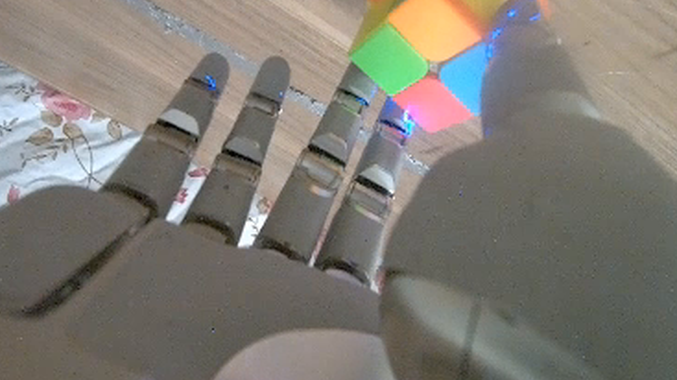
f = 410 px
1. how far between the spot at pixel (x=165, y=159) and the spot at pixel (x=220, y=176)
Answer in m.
They're about 0.017 metres apart.
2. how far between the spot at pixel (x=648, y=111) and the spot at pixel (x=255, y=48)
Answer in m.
They're about 0.225 metres apart.
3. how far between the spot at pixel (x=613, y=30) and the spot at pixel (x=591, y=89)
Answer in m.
They're about 0.038 metres apart.
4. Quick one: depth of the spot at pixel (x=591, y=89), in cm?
Somewhere near 21.7 centimetres.
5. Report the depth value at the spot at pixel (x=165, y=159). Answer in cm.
11.2 centimetres from the camera.
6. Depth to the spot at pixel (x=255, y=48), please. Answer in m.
Roughly 0.268 metres.
